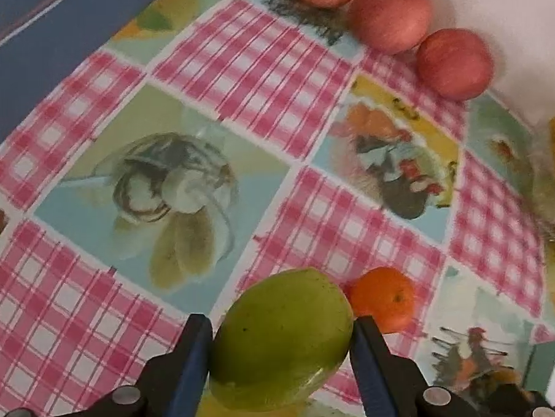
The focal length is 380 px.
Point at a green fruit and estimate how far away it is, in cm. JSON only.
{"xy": [282, 339], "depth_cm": 10.0}
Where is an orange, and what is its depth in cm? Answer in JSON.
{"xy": [380, 294], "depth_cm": 19.7}
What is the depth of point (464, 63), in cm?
28.9
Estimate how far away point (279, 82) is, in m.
0.261
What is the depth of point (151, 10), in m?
0.254
